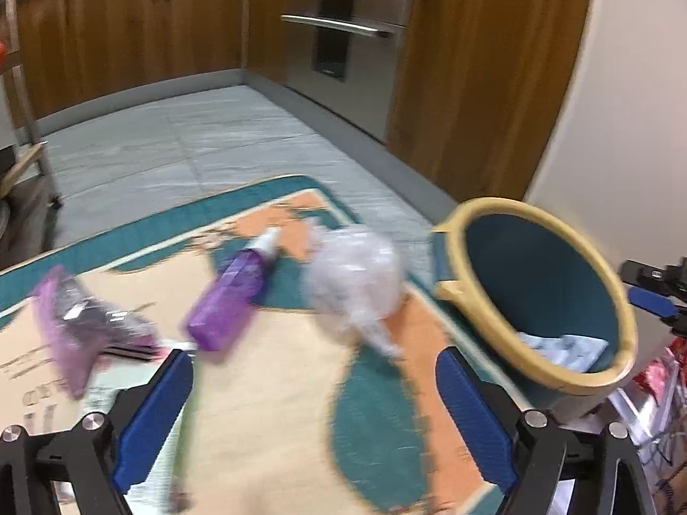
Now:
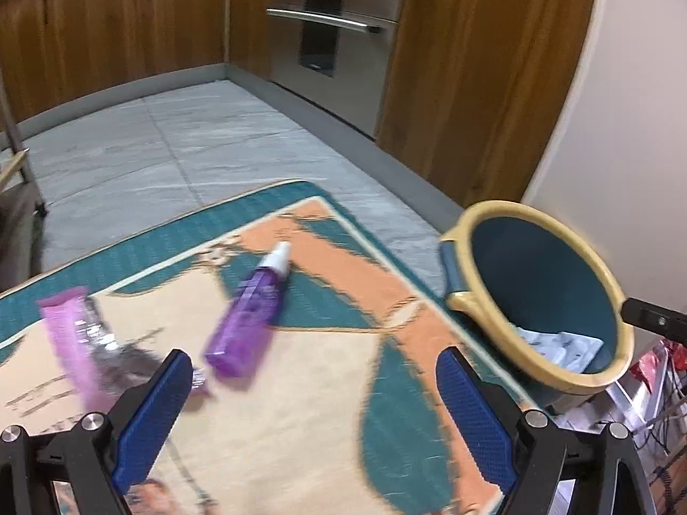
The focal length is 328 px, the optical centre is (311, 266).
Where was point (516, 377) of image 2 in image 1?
[508, 372]
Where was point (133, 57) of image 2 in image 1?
[152, 60]
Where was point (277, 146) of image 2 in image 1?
[289, 149]
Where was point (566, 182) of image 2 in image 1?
[567, 180]
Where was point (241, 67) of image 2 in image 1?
[258, 72]
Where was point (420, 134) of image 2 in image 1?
[427, 138]
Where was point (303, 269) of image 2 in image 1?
[292, 254]
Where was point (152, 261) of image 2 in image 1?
[148, 243]
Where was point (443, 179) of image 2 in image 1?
[449, 183]
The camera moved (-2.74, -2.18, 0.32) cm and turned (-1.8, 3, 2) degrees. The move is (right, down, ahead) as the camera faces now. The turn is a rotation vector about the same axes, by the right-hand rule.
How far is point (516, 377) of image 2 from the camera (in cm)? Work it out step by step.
Match in image 1: (508, 372)
Lens distortion: too large to triangulate
Depth by eye: about 22.7 cm
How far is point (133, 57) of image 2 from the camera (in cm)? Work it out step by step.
Match in image 1: (152, 60)
Lens distortion: too large to triangulate
Depth by eye: about 108.1 cm
